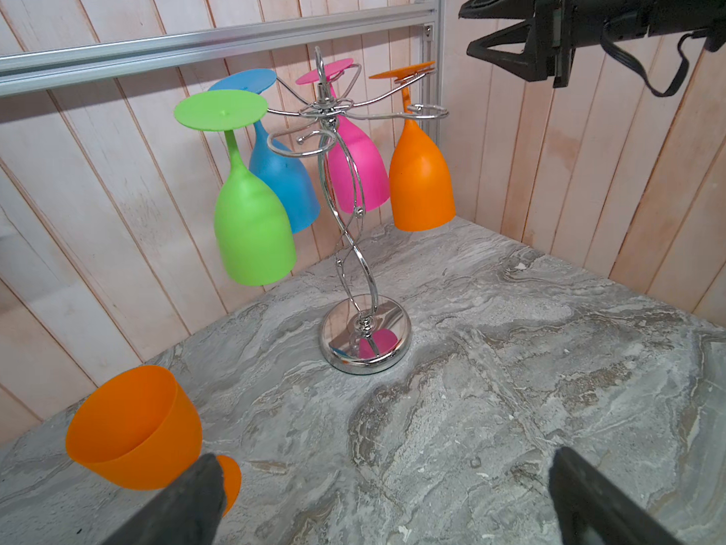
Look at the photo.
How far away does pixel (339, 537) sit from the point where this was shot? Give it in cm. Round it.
34 centimetres.

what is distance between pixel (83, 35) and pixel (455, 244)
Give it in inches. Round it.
25 inches.

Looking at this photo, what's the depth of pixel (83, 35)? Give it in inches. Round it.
16 inches.

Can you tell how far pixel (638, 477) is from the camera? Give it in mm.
344 millimetres.

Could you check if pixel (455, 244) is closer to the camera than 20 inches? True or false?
False.

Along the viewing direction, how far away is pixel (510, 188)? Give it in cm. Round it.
73 centimetres.

